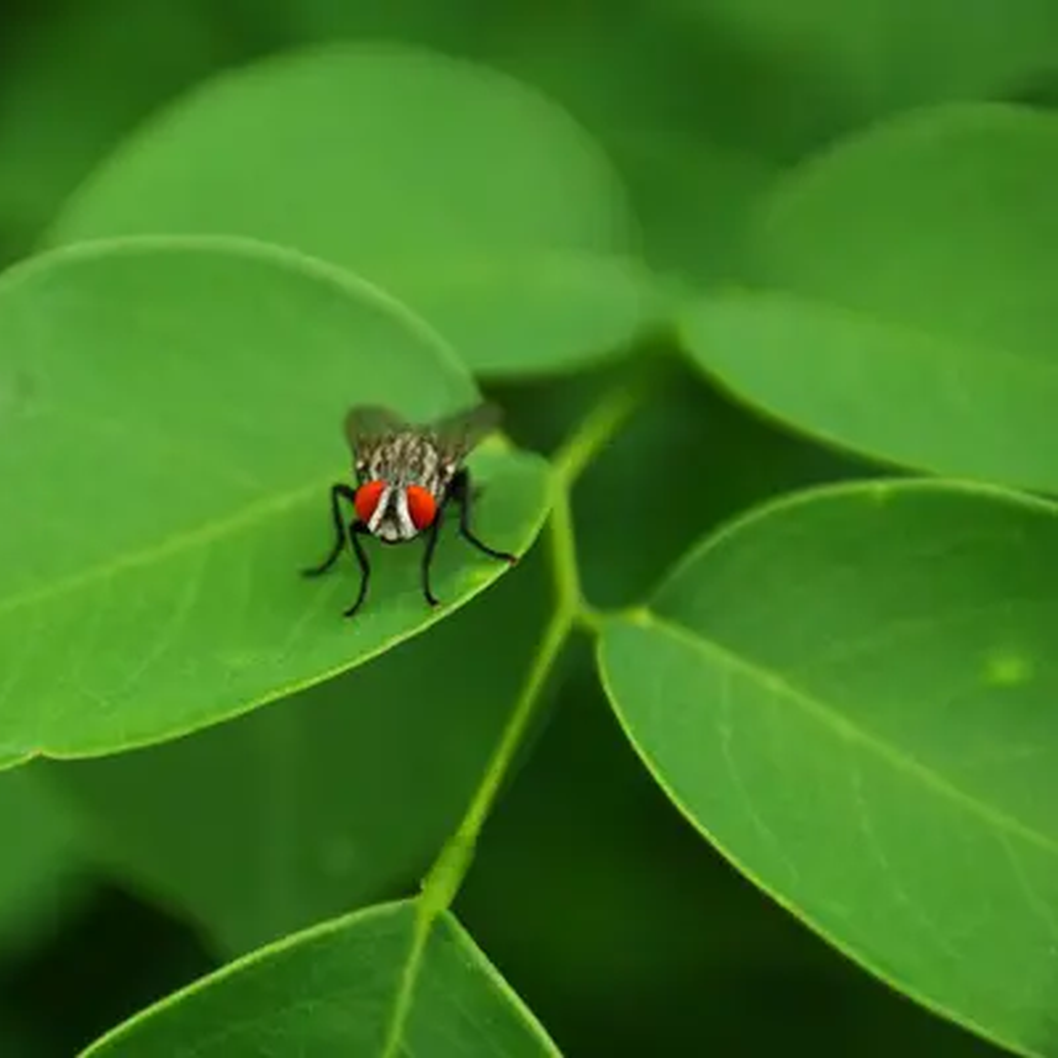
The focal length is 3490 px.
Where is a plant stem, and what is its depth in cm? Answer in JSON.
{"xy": [554, 628], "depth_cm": 13.3}
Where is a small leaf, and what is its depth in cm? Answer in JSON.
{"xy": [72, 525], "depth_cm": 13.0}
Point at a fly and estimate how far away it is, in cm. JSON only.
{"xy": [406, 485], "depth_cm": 13.2}
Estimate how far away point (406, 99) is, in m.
0.160
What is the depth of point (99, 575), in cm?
12.9
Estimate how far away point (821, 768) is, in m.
0.124
